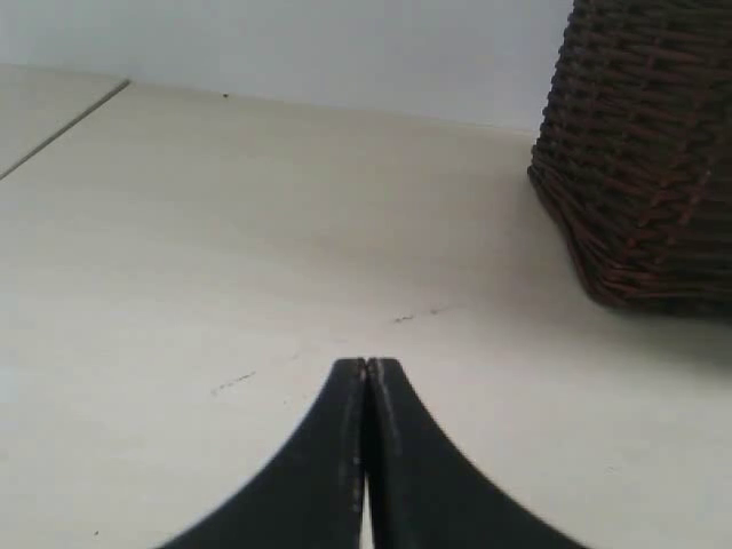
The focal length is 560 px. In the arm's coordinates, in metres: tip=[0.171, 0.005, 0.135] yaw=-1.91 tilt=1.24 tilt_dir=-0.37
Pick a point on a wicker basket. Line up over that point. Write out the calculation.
Wicker basket: pixel (631, 168)
Spot straight below the gripper: below the picture
Offset right in the picture ≈ 0.196 m
Offset up in the picture ≈ 0.272 m
Picture right, in the arm's axes = (cos(yaw), sin(yaw)) = (cos(-1.91), sin(-1.91)) = (-0.333, -0.943)
Picture up, in the arm's axes = (-sin(yaw), cos(yaw)) = (0.943, -0.333)
Move = offset right × picture right + offset up × picture up = 0.196 × (-0.333, -0.943) + 0.272 × (0.943, -0.333) = (0.191, -0.275) m
Goal = tip + move = (0.171, 0.005) + (0.191, -0.275) = (0.362, -0.270) m
Distance to move = √(0.191² + (-0.275)²) = 0.335 m
Lined up before the move (within 0.02 m)? 0.335 ≥ 0.02, so no
